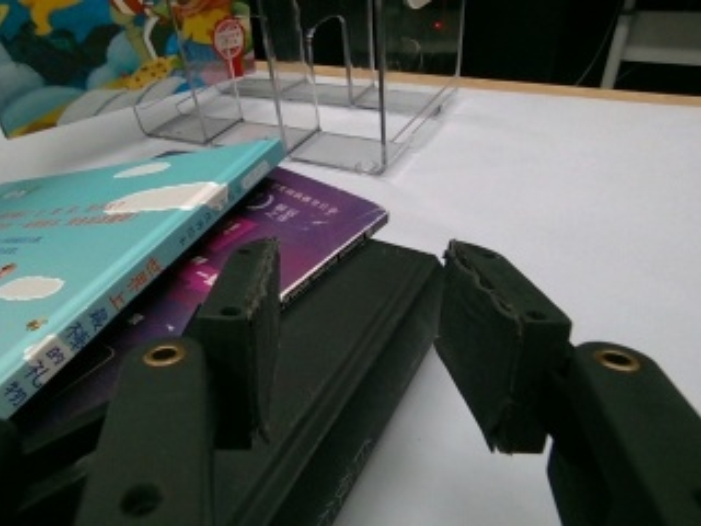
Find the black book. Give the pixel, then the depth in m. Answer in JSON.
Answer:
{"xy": [353, 362], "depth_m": 0.154}

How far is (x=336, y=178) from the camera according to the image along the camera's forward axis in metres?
0.321

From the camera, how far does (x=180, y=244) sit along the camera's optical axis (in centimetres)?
17.0

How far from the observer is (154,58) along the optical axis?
35.9 centimetres

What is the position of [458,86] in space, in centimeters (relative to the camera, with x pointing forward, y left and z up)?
(40.5, -9.1, 14.8)

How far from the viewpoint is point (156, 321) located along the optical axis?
0.539 feet

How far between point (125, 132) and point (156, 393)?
426mm

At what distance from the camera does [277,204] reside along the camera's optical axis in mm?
216

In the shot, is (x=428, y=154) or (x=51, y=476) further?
(x=428, y=154)

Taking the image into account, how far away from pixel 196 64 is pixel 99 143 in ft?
0.372

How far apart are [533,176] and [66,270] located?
0.261m

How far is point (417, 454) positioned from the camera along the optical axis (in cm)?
16.8

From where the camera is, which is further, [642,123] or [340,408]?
[642,123]

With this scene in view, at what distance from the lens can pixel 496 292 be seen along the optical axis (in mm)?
84

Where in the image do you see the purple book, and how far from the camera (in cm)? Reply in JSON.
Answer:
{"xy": [299, 235], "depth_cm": 19.8}

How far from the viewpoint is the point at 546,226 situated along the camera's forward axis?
0.262 meters

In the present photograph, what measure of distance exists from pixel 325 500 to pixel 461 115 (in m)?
0.322

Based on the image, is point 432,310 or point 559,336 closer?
point 559,336

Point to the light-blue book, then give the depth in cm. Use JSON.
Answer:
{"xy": [47, 272], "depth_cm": 17.0}

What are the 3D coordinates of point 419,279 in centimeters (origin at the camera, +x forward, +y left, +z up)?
(18.2, -2.6, -0.6)
